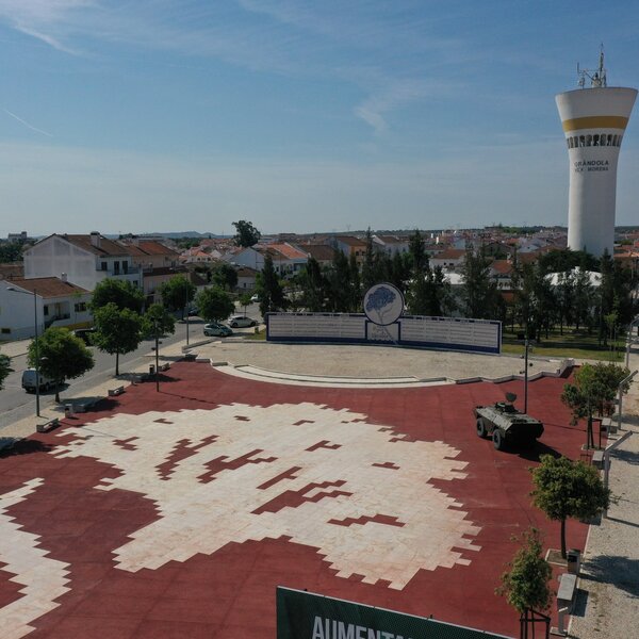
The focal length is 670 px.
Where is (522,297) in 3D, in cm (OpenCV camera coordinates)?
(1548, -167, 5144)

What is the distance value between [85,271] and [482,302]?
120 ft

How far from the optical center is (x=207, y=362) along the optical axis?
42938 millimetres

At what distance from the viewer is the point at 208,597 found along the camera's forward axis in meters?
14.9

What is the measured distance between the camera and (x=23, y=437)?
27234 mm

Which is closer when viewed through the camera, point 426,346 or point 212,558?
point 212,558

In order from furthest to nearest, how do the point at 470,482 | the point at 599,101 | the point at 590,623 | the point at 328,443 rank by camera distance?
the point at 599,101, the point at 328,443, the point at 470,482, the point at 590,623

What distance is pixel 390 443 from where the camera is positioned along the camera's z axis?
26.0 metres

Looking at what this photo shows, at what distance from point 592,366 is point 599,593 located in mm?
13049

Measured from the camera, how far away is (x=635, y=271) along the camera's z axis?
6944 centimetres

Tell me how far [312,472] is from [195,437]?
20.6 ft

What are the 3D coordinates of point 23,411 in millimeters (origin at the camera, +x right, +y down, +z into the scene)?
(-13926, 4341, 31766)

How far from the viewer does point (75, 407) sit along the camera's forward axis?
31000mm

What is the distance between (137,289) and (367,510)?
151ft

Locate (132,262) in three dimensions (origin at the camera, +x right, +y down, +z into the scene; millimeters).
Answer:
(-19443, -5927, 70125)

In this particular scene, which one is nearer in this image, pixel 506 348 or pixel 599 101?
pixel 506 348

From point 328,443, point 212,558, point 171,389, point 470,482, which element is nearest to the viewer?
point 212,558

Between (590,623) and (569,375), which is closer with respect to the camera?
(590,623)

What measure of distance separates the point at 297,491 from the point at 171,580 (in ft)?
20.1

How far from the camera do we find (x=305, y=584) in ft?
50.9

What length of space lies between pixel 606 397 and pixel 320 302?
37.2m

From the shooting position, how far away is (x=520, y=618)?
43.5 ft

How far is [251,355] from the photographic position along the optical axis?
44562 millimetres
